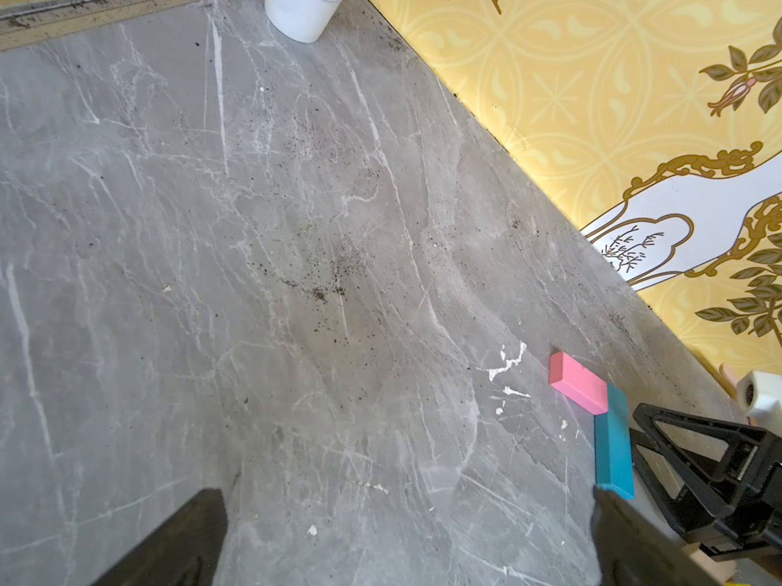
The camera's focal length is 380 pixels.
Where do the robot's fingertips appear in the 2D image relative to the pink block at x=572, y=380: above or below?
Below
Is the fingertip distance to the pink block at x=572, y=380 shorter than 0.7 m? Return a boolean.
True
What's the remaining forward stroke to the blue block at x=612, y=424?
7 in
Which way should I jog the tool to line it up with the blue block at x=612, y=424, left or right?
Right
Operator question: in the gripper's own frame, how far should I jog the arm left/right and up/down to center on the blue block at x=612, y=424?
Right 7 in, down 6 in
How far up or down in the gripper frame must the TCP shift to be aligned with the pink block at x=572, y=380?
Down 5 in
